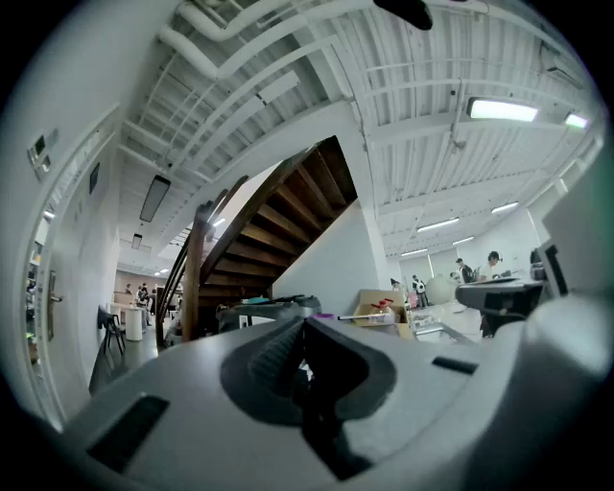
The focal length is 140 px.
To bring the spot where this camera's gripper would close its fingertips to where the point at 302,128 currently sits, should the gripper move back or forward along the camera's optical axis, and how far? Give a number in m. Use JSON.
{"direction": "forward", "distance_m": 0.856}

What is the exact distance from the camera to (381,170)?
172.0 centimetres

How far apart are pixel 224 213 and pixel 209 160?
2.107ft

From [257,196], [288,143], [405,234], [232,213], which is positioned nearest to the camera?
[288,143]

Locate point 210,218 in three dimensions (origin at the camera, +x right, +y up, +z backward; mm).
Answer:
(-1129, 334, -1546)

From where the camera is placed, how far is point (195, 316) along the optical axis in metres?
1.32

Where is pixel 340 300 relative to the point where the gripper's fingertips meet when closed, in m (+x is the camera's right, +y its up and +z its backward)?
(0.500, -0.736, -1.864)

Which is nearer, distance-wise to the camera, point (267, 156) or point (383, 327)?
point (383, 327)

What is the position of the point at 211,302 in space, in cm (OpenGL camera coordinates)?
(-139.4, -85.2, -187.0)

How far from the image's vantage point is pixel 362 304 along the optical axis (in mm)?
1677

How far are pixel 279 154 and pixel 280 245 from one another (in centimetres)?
111.4

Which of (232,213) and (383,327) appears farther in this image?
(232,213)

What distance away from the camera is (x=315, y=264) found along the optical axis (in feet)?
7.32

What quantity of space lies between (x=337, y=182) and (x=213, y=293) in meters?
2.30

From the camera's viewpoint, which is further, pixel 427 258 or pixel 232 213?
pixel 427 258

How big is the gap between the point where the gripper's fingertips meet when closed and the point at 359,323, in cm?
131.8

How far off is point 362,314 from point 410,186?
219.9 cm

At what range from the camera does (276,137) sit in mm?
1026

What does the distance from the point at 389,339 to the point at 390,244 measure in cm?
505.5

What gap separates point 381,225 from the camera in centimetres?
340.3

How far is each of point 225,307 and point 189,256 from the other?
32.37 inches

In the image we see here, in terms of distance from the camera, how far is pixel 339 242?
7.125 feet

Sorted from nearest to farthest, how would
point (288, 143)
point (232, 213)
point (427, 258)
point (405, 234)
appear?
point (288, 143) < point (232, 213) < point (405, 234) < point (427, 258)

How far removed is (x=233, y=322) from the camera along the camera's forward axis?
968 mm

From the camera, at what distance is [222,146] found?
1201 millimetres

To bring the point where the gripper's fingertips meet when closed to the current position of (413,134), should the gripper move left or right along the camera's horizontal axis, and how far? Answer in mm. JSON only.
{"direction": "right", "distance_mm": 1050}

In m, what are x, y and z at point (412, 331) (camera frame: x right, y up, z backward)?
(0.864, -0.690, -0.907)
